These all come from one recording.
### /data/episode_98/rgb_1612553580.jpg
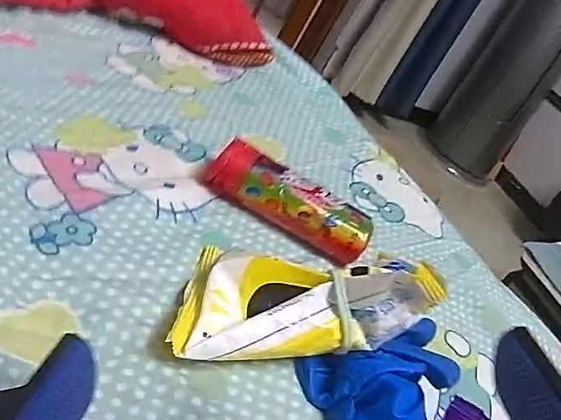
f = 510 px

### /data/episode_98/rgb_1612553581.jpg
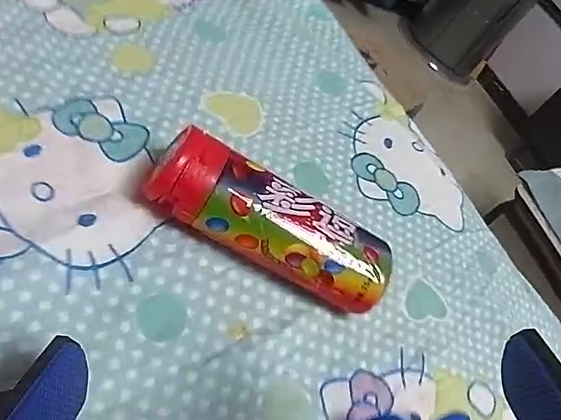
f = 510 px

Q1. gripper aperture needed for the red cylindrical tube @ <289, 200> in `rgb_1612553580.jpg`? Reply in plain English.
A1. 31 mm wide.

